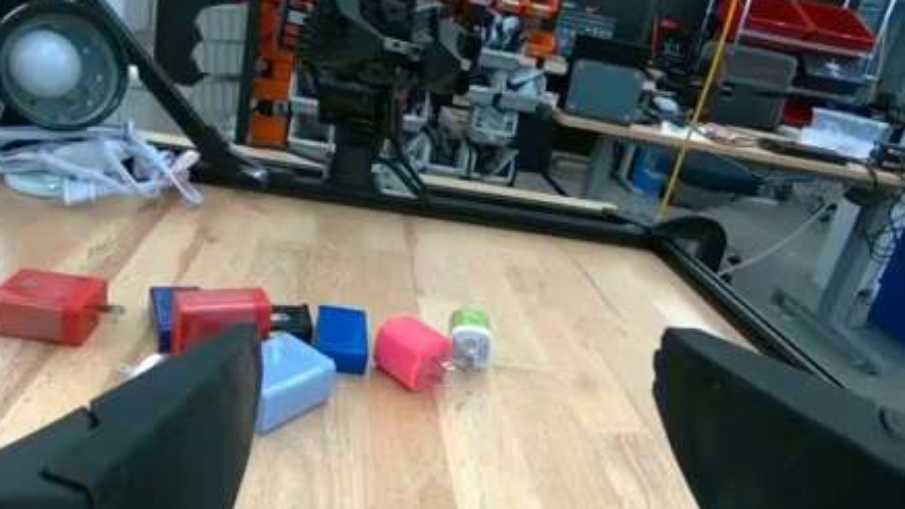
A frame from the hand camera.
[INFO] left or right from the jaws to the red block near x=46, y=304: left
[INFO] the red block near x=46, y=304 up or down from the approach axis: down
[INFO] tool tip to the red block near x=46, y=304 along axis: 0.267 m
